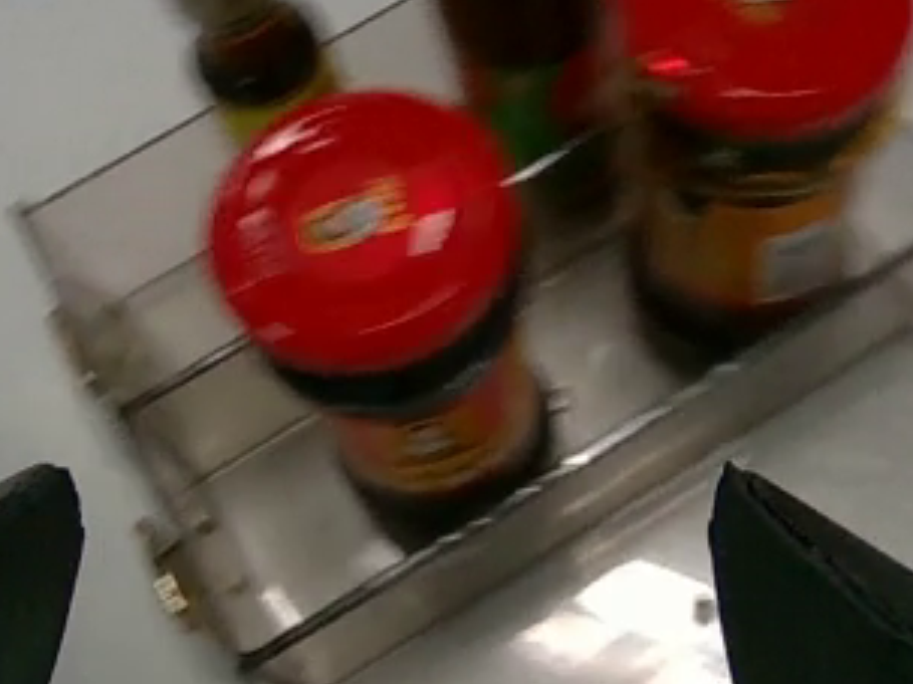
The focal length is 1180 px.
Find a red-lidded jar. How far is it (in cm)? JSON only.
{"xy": [366, 224], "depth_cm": 24.2}
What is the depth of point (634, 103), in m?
0.262
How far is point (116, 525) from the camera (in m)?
0.373
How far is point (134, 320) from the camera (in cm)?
40.2
